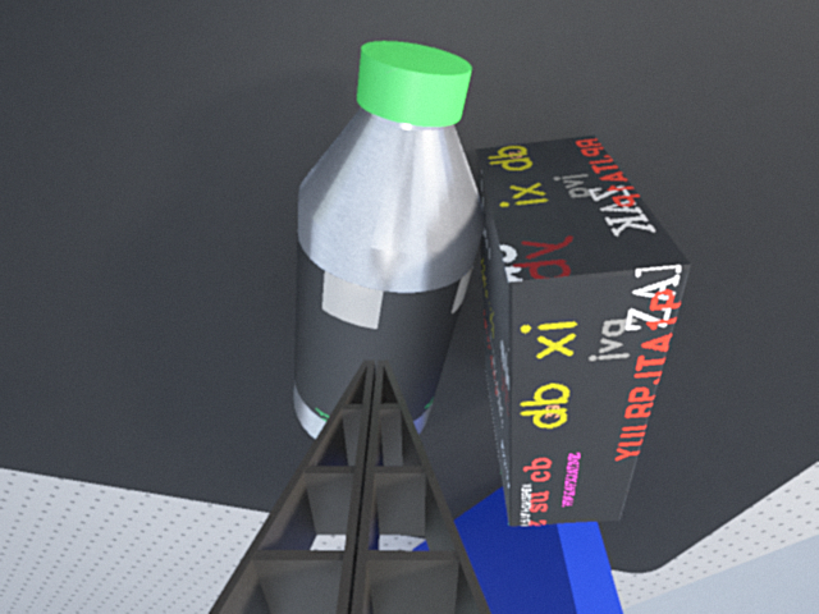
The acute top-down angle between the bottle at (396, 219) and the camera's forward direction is 9 deg.
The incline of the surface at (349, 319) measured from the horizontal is 17 deg.
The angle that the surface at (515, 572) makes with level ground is 90 deg.
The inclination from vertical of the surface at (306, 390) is 40 deg.
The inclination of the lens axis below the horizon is 51 deg.
